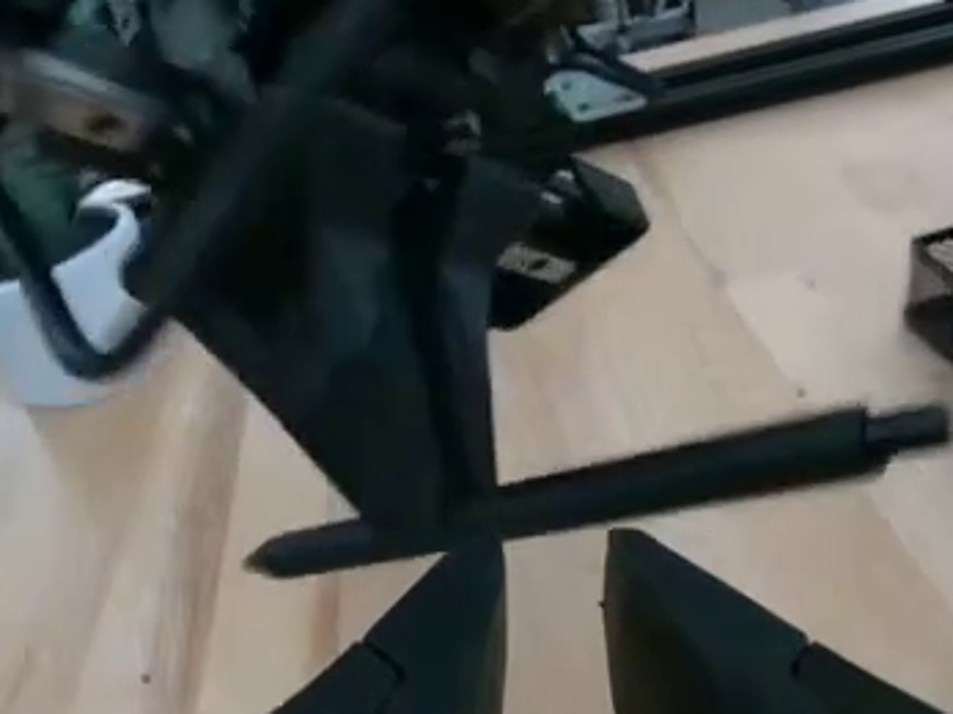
[INFO] end effector lateral offset to the pen located at 789,451: Right by 3.3 cm
[INFO] measured depth of the pen located at 789,451: 11.7 cm
[INFO] vertical aim offset for the pen located at 789,451, gripper frame: Up by 1.0 cm
